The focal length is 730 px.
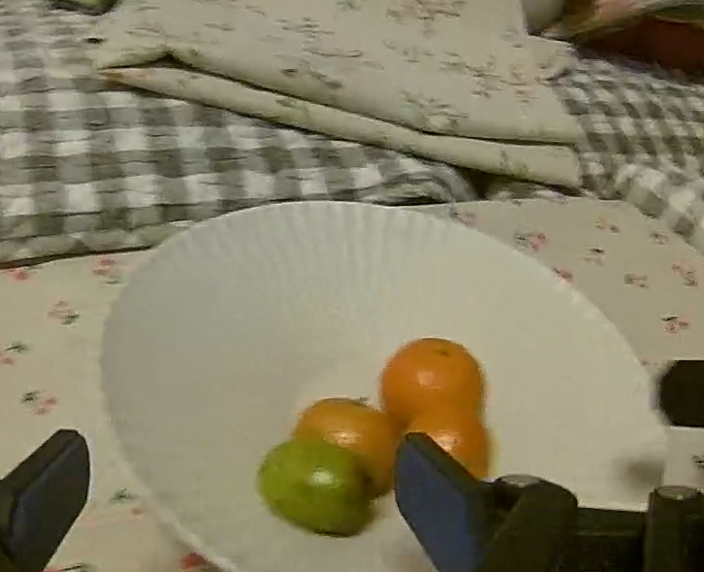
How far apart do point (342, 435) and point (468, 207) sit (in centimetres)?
19.9

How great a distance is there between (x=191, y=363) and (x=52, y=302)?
0.276 ft

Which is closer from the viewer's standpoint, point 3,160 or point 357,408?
point 357,408

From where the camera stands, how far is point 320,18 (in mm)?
513

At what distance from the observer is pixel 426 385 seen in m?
0.262

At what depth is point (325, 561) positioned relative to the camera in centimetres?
20.3

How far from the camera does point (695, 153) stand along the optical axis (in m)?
0.536

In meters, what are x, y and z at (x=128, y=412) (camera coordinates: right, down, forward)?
(-0.070, 0.040, 0.219)

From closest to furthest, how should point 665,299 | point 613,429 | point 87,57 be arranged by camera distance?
point 613,429 < point 665,299 < point 87,57

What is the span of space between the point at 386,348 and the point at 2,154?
204 mm

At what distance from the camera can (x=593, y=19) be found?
0.570 meters

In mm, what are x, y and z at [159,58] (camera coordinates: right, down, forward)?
(-103, -125, 373)

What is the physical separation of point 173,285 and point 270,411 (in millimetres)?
62

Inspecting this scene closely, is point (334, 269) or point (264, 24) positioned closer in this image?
point (334, 269)

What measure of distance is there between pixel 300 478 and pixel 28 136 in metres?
0.227

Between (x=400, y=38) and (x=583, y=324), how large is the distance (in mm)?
292

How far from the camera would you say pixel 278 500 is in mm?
213

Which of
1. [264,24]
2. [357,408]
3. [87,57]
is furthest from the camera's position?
[264,24]

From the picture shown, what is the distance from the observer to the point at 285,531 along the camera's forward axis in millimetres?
210

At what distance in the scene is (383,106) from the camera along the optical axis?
0.415 meters

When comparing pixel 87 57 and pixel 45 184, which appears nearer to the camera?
pixel 45 184

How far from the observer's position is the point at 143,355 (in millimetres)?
244

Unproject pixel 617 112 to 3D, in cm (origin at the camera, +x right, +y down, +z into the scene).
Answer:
(20.7, -13.1, 52.0)
